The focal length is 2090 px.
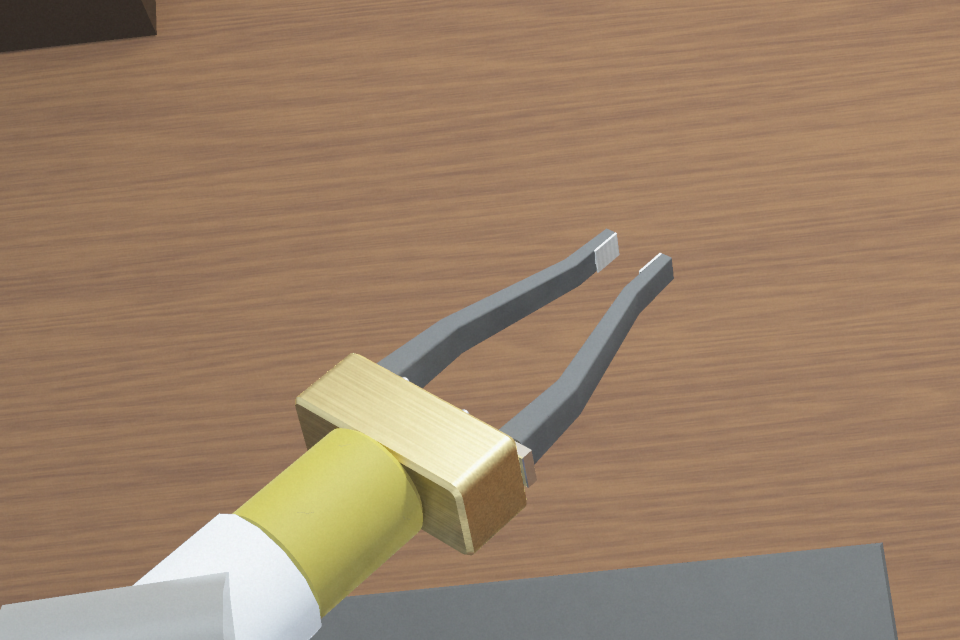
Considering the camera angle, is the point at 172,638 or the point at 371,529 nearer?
the point at 172,638

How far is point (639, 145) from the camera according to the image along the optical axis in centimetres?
211.0

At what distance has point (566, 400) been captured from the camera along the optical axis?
854mm

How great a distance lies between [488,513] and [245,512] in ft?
0.315

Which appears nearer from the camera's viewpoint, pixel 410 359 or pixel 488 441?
pixel 488 441

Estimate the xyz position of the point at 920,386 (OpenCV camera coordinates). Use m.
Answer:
(0.421, 0.064, 2.001)

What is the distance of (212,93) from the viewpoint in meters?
2.164

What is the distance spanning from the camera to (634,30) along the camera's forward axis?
2156 millimetres

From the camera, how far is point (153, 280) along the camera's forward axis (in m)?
2.095

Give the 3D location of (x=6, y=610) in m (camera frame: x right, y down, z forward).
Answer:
(-0.175, 0.107, 0.773)

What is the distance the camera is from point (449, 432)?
83.1cm

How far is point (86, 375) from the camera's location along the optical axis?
6.773 feet

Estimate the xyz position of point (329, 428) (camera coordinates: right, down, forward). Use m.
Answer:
(-0.061, 0.044, 0.852)

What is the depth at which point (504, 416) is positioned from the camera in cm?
201.9

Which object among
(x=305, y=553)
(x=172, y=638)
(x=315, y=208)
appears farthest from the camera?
(x=315, y=208)

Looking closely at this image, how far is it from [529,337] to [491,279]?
0.072 metres

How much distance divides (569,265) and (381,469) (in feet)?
0.497

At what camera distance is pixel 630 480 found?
198.8 centimetres

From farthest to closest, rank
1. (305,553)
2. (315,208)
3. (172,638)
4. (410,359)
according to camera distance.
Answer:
(315,208) > (410,359) > (305,553) > (172,638)

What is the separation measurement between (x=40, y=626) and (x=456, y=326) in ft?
0.757

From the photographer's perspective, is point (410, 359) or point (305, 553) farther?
point (410, 359)

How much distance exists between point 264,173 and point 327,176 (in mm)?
65

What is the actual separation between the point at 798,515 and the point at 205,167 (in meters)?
0.693
